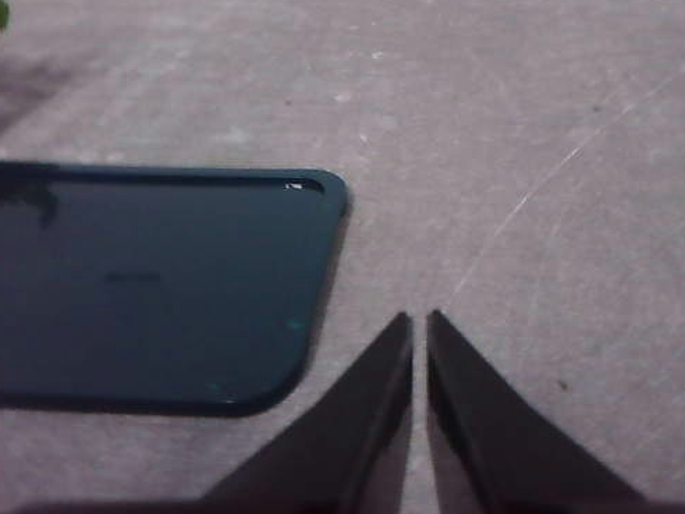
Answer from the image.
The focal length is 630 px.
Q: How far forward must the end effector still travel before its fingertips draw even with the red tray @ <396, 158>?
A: not found
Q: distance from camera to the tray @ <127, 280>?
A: approximately 300mm
